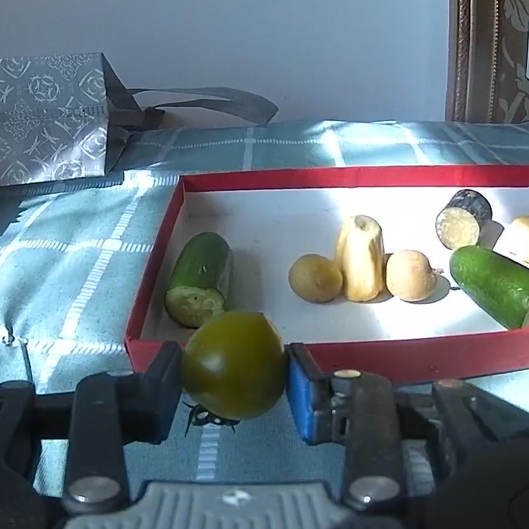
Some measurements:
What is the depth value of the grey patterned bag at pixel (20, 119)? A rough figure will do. The distance between the lens and the grey patterned bag at pixel (20, 119) is 17 inches.
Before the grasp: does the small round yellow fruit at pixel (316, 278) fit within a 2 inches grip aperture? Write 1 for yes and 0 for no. 1
